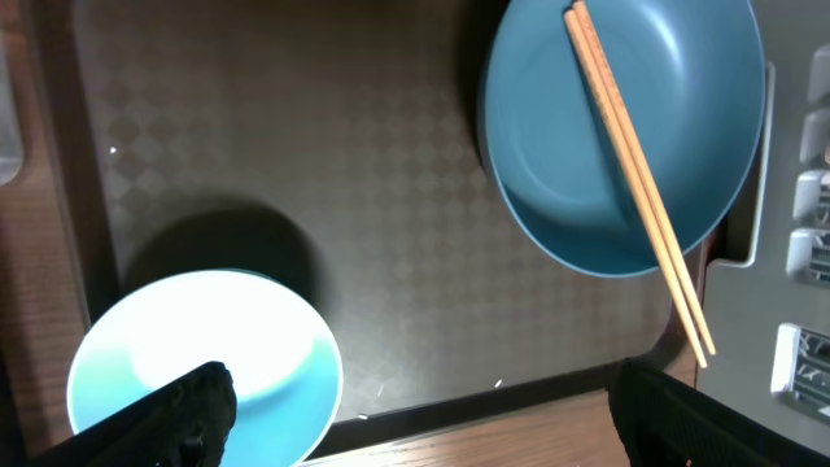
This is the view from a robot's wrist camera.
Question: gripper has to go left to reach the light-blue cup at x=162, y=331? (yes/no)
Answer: Yes

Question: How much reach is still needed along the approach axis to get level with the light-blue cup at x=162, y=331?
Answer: 4.3 inches

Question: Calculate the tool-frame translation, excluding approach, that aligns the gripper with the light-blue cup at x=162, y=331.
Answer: Left: 5.4 inches / down: 3.0 inches

